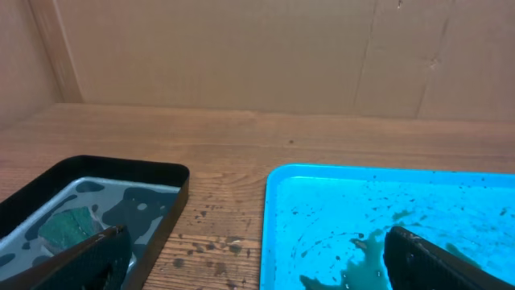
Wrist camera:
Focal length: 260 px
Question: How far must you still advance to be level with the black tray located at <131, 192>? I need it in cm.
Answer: 21.9 cm

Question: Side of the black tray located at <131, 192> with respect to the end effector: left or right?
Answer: left

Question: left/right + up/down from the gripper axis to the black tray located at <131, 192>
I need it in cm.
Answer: 17.2 cm to the left, 14.0 cm down

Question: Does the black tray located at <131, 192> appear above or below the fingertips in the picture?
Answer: above

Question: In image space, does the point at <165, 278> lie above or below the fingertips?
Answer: below

